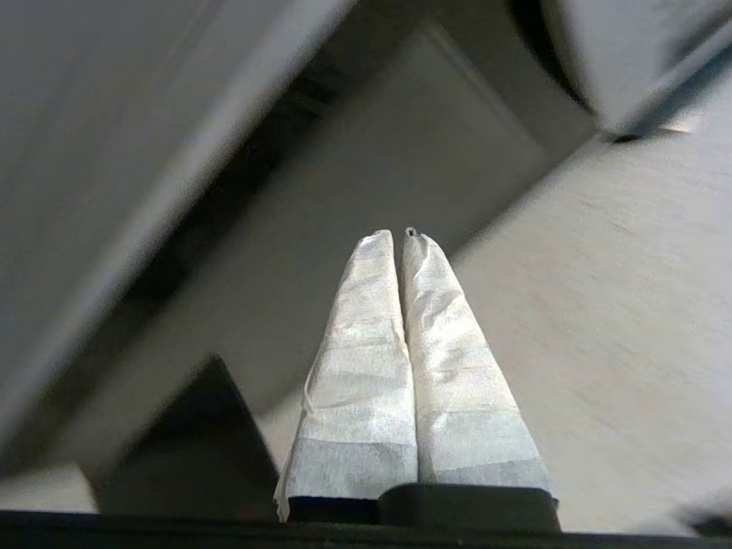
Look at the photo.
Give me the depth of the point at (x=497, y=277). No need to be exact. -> Roughly 0.38 m
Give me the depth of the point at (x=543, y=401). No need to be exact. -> Roughly 0.36 m
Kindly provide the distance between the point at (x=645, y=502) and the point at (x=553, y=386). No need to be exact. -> Roughly 0.09 m
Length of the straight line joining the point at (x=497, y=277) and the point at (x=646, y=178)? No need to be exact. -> Roughly 0.12 m
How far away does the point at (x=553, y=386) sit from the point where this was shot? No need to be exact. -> Roughly 0.35 m
